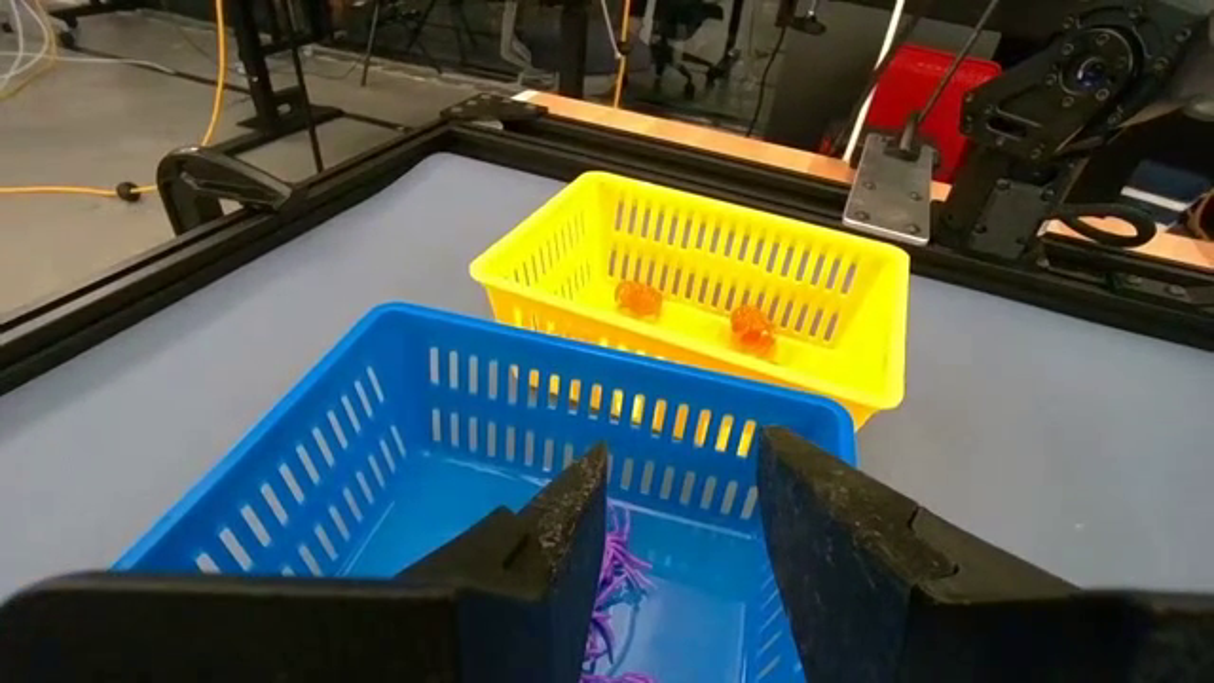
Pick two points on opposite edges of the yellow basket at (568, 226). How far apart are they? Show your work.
Real size ≈ 15.2 cm
Edge pixels: (515, 228), (906, 345)
Size in the image = sqrt((906 - 515)^2 + (345 - 228)^2) = 408 px
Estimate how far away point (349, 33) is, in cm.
337.9
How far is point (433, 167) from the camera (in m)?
0.42
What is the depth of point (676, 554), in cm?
19.8
